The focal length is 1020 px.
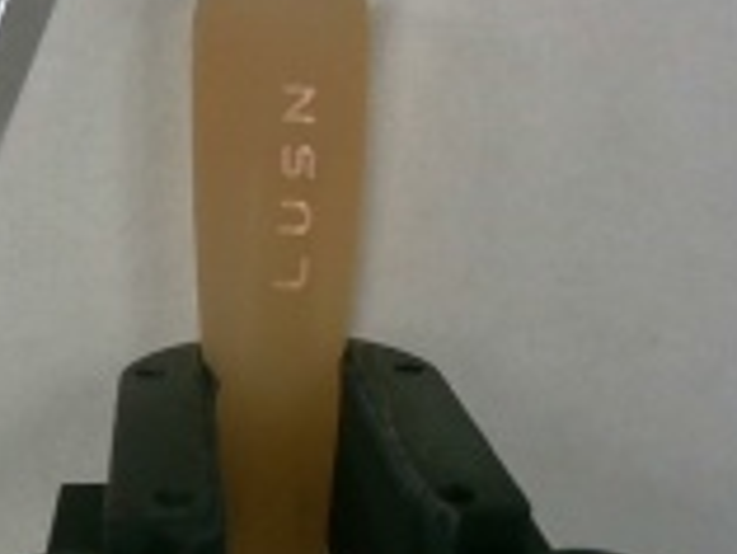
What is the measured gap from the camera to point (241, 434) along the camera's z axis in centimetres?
8.7

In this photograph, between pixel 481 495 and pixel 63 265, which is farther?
pixel 63 265

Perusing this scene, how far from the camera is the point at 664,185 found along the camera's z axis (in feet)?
0.40

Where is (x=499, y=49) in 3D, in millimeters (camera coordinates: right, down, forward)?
(14, -25, 120)

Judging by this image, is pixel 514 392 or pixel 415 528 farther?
pixel 514 392

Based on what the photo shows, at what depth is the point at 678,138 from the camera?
0.400 feet

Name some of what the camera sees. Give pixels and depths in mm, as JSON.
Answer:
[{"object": "tan spoon", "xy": [274, 176], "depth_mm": 84}]

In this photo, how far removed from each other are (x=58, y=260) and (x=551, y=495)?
6.0 centimetres

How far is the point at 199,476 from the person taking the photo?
0.07 meters

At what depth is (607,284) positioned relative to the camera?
0.389 feet

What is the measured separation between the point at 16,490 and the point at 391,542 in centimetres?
4.9

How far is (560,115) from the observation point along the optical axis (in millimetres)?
120

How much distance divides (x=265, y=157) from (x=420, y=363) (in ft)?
0.08

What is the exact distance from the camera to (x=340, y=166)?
8.6 cm

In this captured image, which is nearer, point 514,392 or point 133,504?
point 133,504

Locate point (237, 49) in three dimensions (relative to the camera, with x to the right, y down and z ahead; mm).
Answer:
(-11, -19, 85)

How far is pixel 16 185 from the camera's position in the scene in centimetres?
10.9

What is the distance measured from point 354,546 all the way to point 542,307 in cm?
4.2
